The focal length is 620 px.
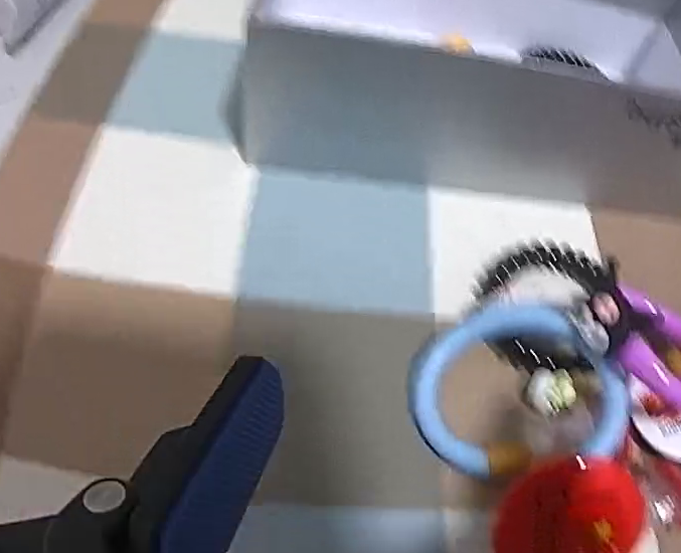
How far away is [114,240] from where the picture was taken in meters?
0.198

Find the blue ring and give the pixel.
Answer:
(489,380)

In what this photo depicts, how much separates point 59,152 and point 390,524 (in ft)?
0.561

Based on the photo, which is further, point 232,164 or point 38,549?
point 232,164

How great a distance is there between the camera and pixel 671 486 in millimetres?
164

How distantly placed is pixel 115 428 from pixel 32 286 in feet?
0.184

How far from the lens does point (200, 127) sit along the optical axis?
0.229 metres

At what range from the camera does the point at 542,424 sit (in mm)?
178

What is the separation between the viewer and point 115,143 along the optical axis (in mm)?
220

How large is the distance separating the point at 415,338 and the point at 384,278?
0.024 meters

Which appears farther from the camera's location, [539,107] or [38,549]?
[539,107]

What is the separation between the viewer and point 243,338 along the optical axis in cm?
18.6

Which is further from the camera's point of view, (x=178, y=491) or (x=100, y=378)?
(x=100, y=378)

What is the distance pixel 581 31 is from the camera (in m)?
0.259

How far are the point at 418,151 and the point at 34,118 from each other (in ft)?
0.503

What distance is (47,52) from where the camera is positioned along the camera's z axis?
2.783 ft

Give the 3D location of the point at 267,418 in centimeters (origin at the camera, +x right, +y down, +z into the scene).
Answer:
(-1.3, 2.5, 10.6)

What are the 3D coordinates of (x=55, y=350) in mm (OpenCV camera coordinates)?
(-88, 24, 176)
